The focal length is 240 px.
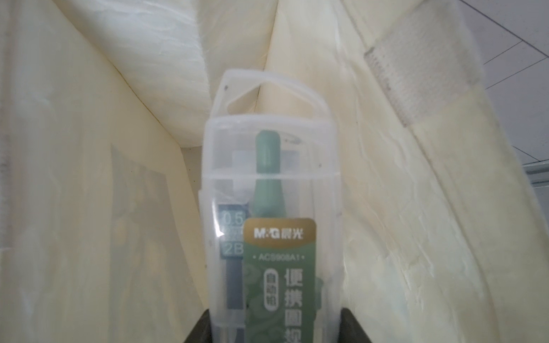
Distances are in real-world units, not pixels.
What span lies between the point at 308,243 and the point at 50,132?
0.11 m

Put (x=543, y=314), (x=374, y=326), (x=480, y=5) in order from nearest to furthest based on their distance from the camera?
(x=543, y=314) < (x=374, y=326) < (x=480, y=5)

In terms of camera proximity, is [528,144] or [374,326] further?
[528,144]

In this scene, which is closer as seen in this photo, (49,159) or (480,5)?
(49,159)

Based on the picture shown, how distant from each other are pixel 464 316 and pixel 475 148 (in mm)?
87

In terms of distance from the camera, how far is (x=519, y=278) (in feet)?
0.33

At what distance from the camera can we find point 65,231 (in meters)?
0.11

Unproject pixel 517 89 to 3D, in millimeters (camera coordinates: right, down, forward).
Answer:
(314, -98, 307)

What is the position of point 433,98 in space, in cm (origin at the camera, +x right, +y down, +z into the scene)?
(7.0, -3.0, 10.5)

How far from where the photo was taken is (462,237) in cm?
11.6

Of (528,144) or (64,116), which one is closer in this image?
(64,116)

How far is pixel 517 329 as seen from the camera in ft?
0.34

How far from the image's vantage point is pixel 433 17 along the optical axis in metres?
0.10

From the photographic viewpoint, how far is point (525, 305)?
100mm

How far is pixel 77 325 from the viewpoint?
0.366 feet

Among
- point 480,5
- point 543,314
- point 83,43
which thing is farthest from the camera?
point 480,5

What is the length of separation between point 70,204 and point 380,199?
0.17 meters

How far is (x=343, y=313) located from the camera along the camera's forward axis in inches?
2.81

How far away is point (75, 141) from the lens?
4.56 inches

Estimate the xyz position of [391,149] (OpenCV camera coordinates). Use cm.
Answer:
(6.4, -1.1, 12.9)

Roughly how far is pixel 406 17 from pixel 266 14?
8.8 cm

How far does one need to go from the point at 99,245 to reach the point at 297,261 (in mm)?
123

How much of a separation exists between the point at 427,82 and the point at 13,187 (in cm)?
16.6
